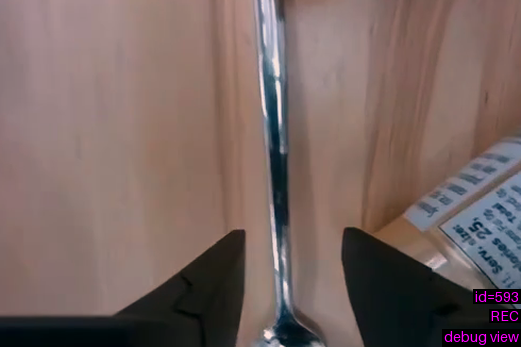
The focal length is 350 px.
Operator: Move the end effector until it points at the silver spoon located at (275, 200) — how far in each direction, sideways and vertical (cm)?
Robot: 0.6 centimetres to the left and 0.2 centimetres up should do it.
